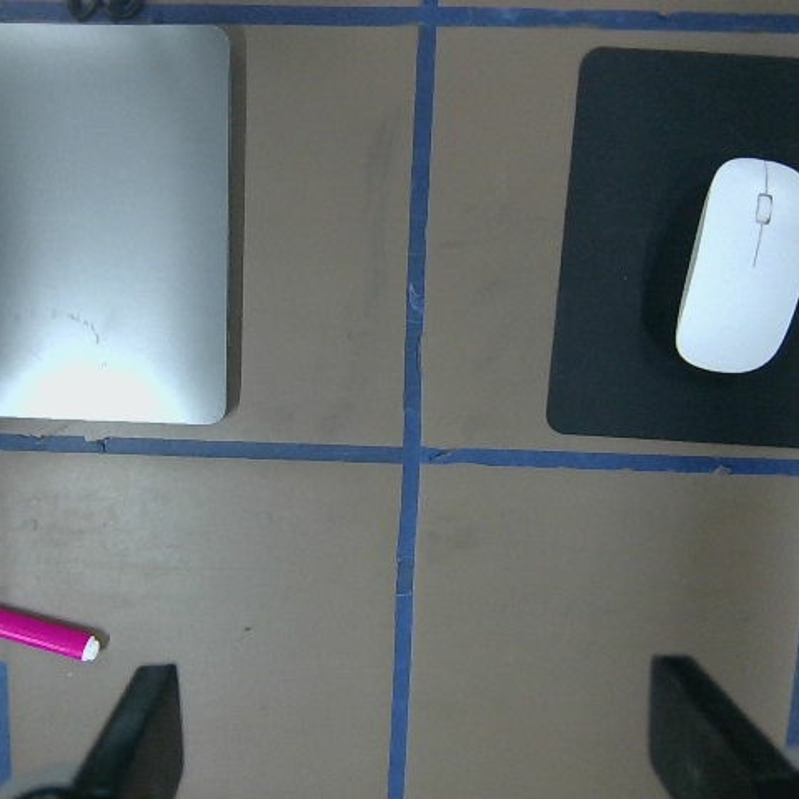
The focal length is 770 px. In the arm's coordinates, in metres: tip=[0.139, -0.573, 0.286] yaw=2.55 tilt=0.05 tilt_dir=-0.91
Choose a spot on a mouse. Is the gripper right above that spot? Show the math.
Mouse: pixel (758, 215)
Spot straight below the gripper: (397, 460)
Gap right in the image ≈ 0.189 m
Gap up in the image ≈ 0.131 m
Image right, in the arm's axes = (cos(yaw), sin(yaw)) = (cos(2.55), sin(2.55)) = (-0.830, 0.558)
Image up, in the arm's axes = (-sin(yaw), cos(yaw)) = (-0.558, -0.830)
Move = gap right × image right + gap up × image up = 0.189 × (-0.830, 0.558) + 0.131 × (-0.558, -0.830) = (-0.230, -0.003) m
New position = tip + move = (0.139, -0.573) + (-0.230, -0.003) = (-0.091, -0.576) m
Length of the move = √((-0.230)² + (-0.003)²) = 0.230 m
Lined up (within 0.02 m)? 0.230 ≥ 0.02, so no
